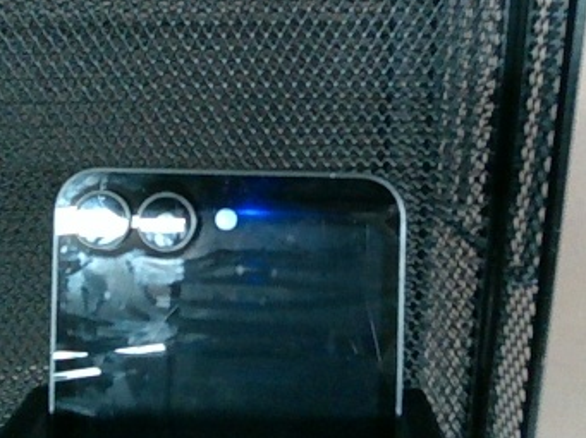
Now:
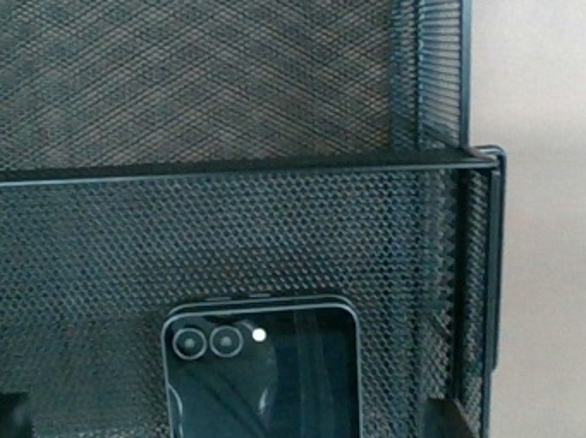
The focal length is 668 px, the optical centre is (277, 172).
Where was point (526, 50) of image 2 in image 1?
out of view
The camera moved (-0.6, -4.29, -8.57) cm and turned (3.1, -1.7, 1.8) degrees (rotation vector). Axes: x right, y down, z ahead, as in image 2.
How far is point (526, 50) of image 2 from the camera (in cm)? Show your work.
Same point in image 1: out of view, so can't triangulate
Depth ~ 36.3 cm
